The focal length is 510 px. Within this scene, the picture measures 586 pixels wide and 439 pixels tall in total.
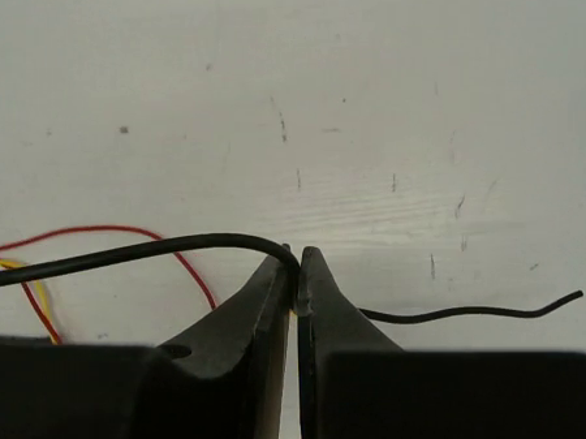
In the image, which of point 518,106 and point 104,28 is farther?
point 104,28

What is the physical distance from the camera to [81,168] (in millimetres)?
361

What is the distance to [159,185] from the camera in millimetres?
353

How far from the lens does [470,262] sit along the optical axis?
32.2 cm

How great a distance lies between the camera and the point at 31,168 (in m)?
0.366

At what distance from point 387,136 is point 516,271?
120 mm

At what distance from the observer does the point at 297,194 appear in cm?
34.0

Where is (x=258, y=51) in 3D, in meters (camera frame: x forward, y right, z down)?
(0.350, -0.024, -0.116)

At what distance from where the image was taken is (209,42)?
35.5 centimetres

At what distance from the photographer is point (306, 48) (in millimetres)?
346

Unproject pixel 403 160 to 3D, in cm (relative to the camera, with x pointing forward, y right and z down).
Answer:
(33.2, 7.3, -3.9)

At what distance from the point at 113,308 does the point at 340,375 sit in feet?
1.123

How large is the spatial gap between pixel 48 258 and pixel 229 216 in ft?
0.428

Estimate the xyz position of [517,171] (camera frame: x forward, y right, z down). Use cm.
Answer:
(32.2, 14.6, -3.1)

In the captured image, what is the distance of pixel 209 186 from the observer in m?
0.348

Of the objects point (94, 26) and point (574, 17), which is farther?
point (94, 26)

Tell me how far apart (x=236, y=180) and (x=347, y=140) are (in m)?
0.079

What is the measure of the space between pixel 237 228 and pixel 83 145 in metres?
0.125

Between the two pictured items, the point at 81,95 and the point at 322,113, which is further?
the point at 81,95

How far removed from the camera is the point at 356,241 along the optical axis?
333 mm

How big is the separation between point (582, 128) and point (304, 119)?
18.3 centimetres
